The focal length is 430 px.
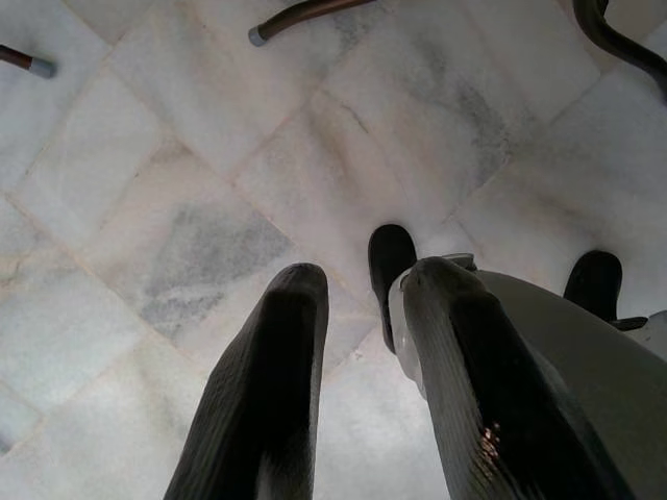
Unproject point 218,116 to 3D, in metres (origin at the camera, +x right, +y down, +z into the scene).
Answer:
(-0.183, -0.208, 0.655)

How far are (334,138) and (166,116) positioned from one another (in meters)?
0.266

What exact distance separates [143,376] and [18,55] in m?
0.523

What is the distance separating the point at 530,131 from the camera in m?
0.639

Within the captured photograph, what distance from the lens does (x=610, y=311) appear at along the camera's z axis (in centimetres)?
61.3

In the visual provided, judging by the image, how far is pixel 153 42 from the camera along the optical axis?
2.159ft

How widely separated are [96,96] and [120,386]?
1.530 ft

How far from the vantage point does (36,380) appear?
68.7cm

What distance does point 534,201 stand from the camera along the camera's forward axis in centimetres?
64.1

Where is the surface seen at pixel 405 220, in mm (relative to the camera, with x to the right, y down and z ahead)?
(107, -45, 648)

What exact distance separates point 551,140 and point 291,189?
404 millimetres

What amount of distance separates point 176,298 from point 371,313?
1.010 feet

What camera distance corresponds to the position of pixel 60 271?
0.676 metres

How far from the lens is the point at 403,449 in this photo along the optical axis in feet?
2.173

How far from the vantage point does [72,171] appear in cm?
66.9

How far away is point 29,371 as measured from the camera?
68.7 centimetres

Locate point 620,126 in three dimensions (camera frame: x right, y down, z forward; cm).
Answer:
(43.1, -18.7, 63.5)

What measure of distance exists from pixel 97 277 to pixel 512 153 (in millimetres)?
678
